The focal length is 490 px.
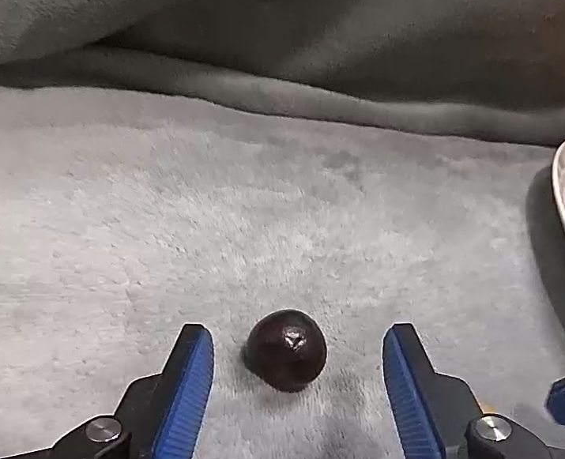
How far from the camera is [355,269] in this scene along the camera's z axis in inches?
7.07

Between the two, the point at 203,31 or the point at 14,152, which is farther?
the point at 203,31

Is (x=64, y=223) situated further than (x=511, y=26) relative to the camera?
No

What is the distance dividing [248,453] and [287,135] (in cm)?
13.7

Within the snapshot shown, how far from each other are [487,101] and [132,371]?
0.238 metres

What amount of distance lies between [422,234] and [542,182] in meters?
0.111

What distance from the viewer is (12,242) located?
146mm

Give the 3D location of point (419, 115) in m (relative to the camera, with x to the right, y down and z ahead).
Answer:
(0.075, -0.062, 0.253)

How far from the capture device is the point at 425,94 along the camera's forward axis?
9.88 inches

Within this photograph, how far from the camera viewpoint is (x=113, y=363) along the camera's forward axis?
13.4 centimetres

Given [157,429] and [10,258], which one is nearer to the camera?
[157,429]

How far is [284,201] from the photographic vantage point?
19.0cm

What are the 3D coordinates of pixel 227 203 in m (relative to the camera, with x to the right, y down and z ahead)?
(-0.020, -0.010, 0.182)

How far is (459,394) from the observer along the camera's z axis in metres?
0.091

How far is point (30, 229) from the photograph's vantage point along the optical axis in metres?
0.151

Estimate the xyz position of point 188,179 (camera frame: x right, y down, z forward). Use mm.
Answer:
(-36, -19, 183)

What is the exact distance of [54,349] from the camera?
13.1 centimetres

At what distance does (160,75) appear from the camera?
0.686 feet

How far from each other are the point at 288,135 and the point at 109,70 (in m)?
0.087

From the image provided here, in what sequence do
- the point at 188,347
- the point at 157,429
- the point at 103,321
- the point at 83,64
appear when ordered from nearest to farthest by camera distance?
the point at 157,429, the point at 188,347, the point at 103,321, the point at 83,64

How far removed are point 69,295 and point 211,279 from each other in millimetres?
47

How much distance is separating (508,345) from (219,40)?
0.603 feet

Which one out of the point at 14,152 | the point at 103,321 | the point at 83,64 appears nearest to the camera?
the point at 103,321
